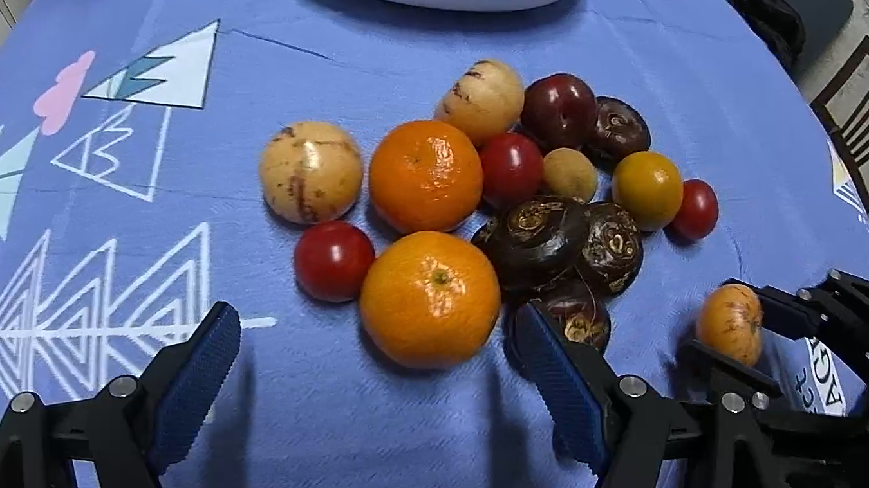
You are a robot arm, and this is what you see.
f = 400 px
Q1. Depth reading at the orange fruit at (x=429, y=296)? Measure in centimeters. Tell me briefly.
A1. The distance from the camera to the orange fruit at (x=429, y=296) is 11.7 cm.

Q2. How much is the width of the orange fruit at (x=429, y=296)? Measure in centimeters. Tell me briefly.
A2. The estimated width of the orange fruit at (x=429, y=296) is 4.5 cm.

